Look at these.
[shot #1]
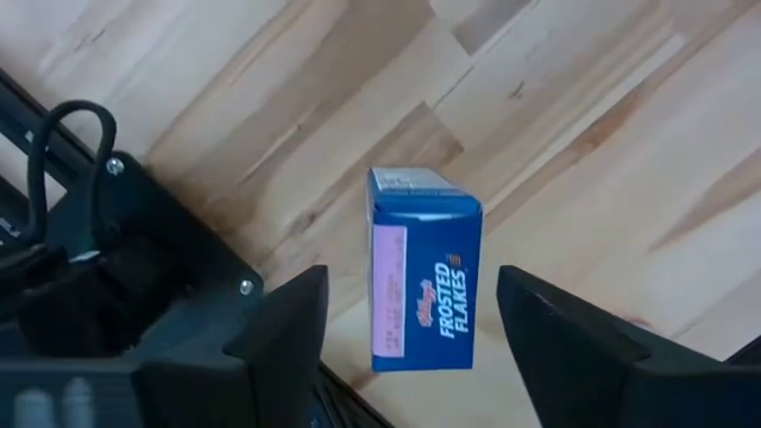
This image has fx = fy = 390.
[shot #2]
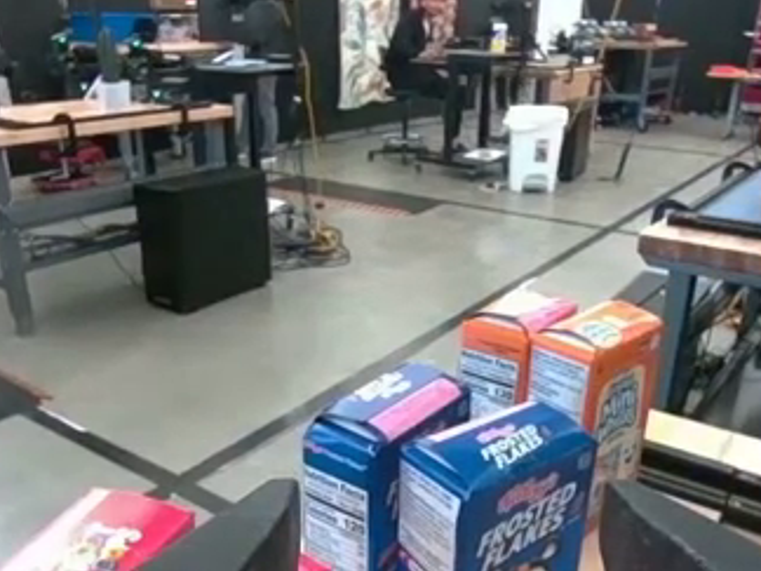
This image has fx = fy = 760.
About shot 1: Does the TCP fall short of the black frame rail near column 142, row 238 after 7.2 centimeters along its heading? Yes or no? Yes
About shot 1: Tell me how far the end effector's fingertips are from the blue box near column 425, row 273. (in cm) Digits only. 3.7
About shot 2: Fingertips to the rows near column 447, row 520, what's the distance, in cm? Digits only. 18.0
